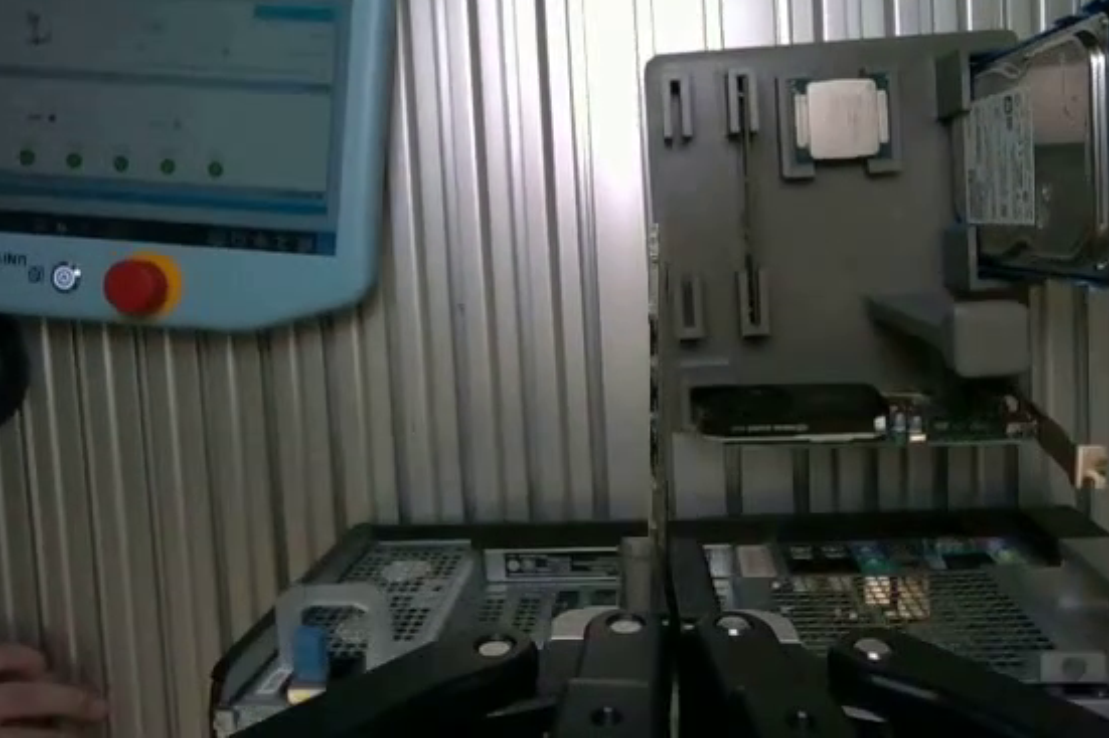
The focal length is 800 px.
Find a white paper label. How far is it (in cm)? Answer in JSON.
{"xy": [999, 119], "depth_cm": 37.2}
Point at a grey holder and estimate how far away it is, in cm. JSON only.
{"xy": [365, 598], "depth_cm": 34.5}
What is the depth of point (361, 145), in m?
0.434
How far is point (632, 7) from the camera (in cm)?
45.7
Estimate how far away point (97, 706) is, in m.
0.497
